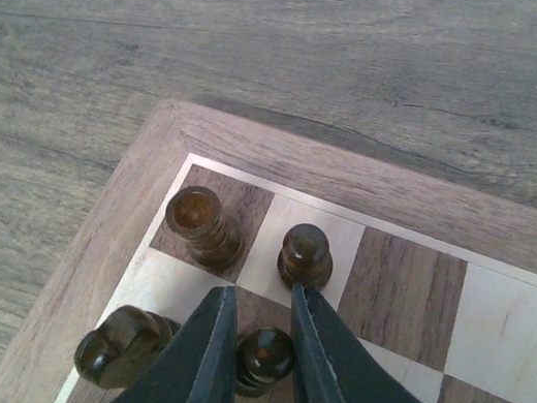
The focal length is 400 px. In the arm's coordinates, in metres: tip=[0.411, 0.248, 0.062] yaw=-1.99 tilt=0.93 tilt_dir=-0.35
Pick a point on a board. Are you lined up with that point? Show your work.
Board: at (456, 282)
Going straight down, the gripper lands at: (269, 322)
Offset right in the picture ~ 0.053 m
Offset up in the picture ~ 0.009 m
Picture right, in the arm's axes = (cos(yaw), sin(yaw)) = (cos(-1.99), sin(-1.99)) = (-0.407, -0.913)
Picture up, in the arm's axes = (-sin(yaw), cos(yaw)) = (0.913, -0.407)
Move = offset right * picture right + offset up * picture up = 0.053 * (-0.407, -0.913) + 0.009 * (0.913, -0.407) = (-0.013, -0.052) m
Target = tip + move = (0.411, 0.248) + (-0.013, -0.052) = (0.398, 0.196) m
Length of the move = sqrt((-0.013)**2 + (-0.052)**2) = 0.054 m
Lined up (within 0.02 m)? 0.054 >= 0.02, so no
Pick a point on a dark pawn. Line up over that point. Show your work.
Dark pawn: at (115, 352)
Going straight down, the gripper lands at: (269, 322)
Offset right in the picture ~ -0.028 m
Offset up in the picture ~ -0.010 m
Picture right, in the arm's axes = (cos(yaw), sin(yaw)) = (cos(-1.99), sin(-1.99)) = (-0.407, -0.913)
Picture up, in the arm's axes = (-sin(yaw), cos(yaw)) = (0.913, -0.407)
Move = offset right * picture right + offset up * picture up = -0.028 * (-0.407, -0.913) + (-0.010) * (0.913, -0.407) = (0.002, 0.030) m
Target = tip + move = (0.411, 0.248) + (0.002, 0.030) = (0.413, 0.278) m
Length of the move = sqrt(0.002**2 + 0.030**2) = 0.030 m
Lined up before the move (within 0.02 m)? 0.030 >= 0.02, so no
